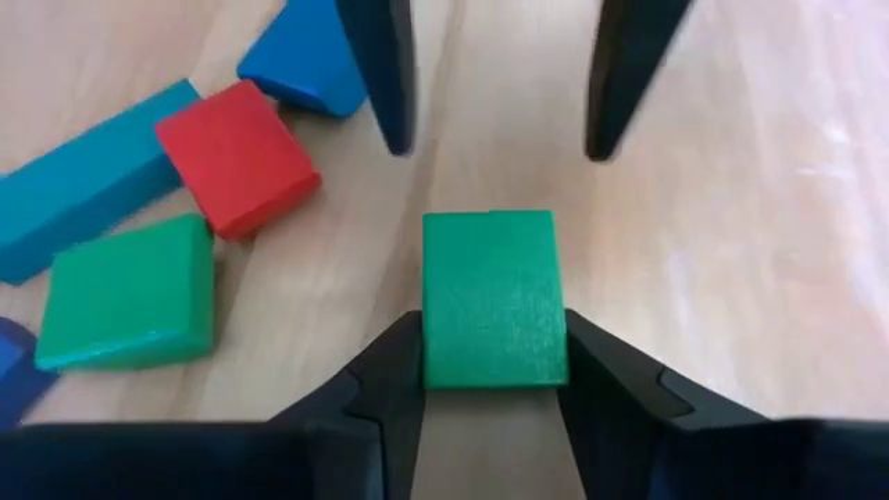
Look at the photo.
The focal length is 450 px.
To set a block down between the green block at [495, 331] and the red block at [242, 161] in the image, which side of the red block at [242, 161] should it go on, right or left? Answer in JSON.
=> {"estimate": "right"}
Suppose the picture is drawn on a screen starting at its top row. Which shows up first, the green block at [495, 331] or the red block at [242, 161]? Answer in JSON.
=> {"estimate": "the red block"}
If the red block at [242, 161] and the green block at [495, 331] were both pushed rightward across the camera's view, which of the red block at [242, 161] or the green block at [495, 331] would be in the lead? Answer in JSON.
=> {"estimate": "the green block"}
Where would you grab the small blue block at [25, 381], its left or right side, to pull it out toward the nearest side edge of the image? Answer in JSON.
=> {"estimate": "left"}
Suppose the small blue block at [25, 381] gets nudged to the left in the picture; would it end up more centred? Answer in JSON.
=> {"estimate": "no"}
